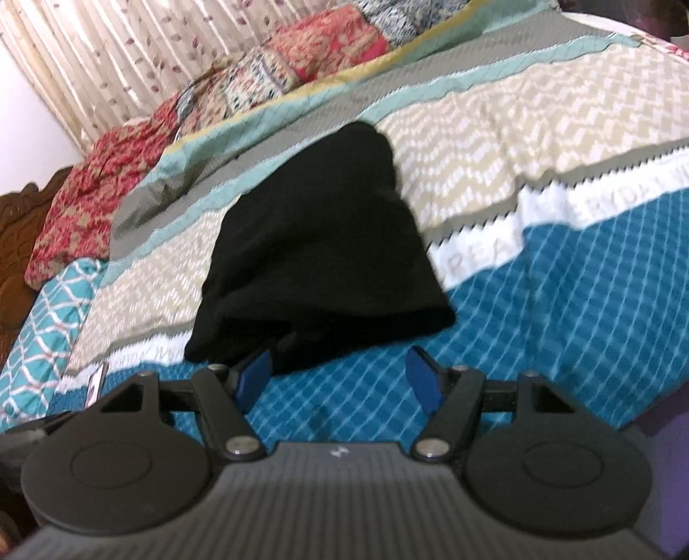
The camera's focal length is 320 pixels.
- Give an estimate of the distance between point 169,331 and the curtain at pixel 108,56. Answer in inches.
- 59.0in
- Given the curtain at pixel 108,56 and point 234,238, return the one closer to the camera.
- Point 234,238
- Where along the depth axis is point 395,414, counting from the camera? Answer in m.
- 0.168m
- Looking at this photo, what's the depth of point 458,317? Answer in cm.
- 19.6cm
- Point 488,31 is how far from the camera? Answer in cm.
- 51.6cm
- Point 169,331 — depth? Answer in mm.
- 371mm
